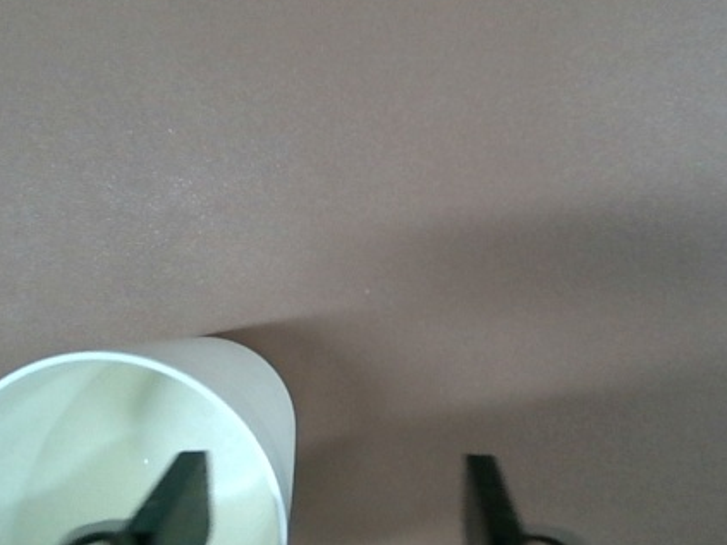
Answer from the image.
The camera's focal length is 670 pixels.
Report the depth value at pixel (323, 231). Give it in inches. Approximately 8.5 in.
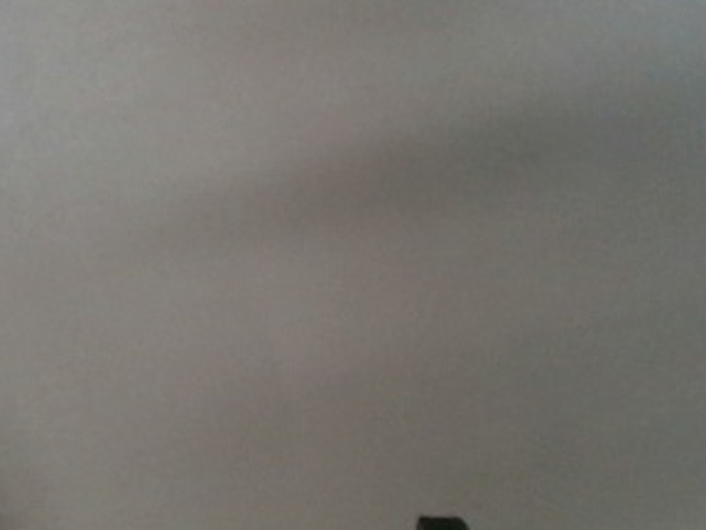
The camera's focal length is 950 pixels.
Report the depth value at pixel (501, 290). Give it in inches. Approximately 20.6 in.
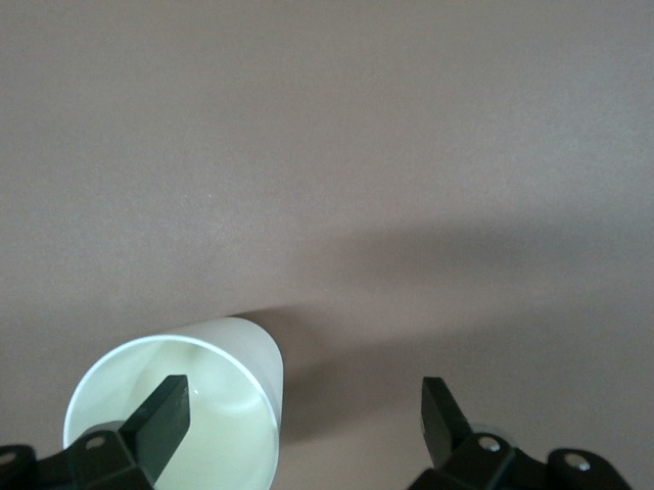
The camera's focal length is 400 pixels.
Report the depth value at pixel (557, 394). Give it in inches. Approximately 8.6 in.
